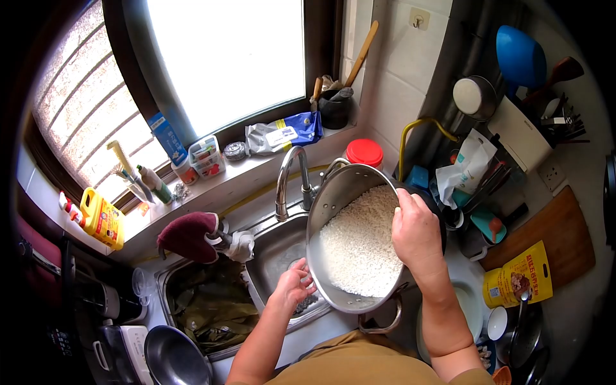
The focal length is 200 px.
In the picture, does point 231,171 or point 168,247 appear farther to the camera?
point 231,171

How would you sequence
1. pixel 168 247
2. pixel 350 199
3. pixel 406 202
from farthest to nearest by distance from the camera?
pixel 350 199 → pixel 168 247 → pixel 406 202

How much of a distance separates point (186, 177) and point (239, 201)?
0.204 m

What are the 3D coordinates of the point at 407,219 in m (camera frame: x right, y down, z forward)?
(0.118, 0.026, 0.244)

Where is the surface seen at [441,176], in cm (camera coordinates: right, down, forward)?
(37.4, -7.3, 51.9)

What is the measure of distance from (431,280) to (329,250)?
0.337 meters

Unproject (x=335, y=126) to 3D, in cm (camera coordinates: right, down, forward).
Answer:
(6.1, -26.4, 67.1)

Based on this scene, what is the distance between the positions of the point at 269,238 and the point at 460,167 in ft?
2.212

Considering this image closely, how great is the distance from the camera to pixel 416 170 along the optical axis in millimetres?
620

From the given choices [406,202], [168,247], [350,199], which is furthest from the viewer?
[350,199]

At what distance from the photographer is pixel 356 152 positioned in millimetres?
581

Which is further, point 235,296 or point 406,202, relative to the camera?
point 235,296

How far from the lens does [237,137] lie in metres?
0.586

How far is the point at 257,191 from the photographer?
2.218 ft

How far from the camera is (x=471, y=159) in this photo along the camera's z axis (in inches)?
16.75

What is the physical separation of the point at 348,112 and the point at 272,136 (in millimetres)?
282

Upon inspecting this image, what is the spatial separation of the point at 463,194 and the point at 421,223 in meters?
0.423

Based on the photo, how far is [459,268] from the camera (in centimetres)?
53.8

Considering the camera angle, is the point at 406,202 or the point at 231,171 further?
the point at 231,171

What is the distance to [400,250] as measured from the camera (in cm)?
24.6

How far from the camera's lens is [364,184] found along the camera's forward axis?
20.35 inches

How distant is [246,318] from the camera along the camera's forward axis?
0.521 metres

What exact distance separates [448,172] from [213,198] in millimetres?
736
